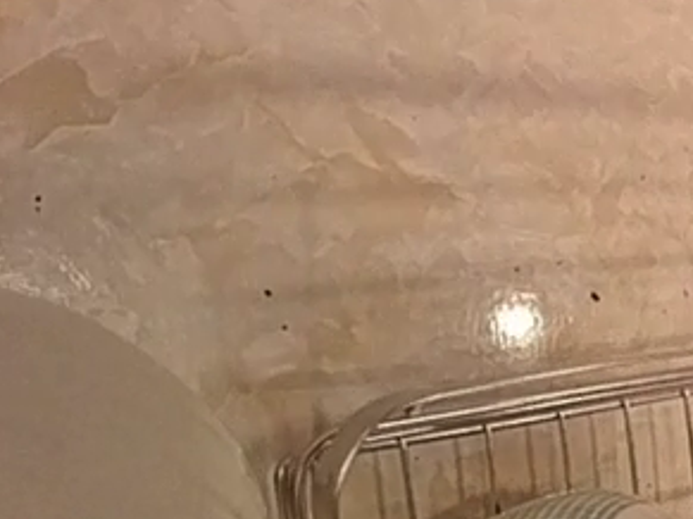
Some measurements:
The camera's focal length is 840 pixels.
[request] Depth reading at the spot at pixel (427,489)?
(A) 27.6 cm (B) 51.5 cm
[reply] A
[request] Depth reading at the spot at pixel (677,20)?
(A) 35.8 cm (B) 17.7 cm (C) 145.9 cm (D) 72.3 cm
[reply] A
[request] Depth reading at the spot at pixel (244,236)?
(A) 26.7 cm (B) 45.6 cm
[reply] A
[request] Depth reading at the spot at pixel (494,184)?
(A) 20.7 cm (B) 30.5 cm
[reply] B
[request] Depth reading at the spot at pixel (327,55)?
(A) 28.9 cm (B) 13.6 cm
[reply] A
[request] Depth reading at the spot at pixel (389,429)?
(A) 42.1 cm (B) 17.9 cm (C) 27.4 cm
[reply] C
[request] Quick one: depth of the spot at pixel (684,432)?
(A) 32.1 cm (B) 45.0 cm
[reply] A
